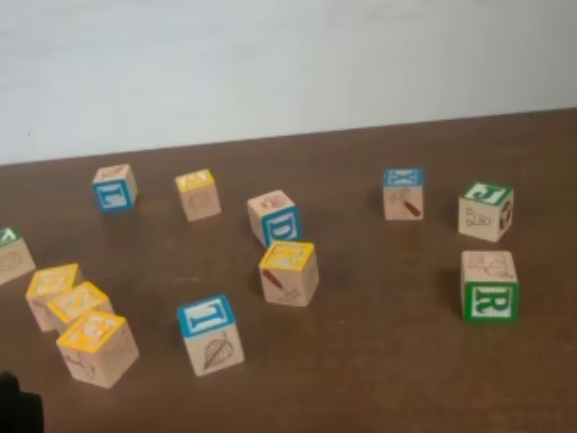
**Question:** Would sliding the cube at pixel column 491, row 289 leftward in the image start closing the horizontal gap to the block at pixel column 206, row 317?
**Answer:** yes

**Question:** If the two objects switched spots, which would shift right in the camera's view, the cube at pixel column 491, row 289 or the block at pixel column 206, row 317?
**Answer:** the block

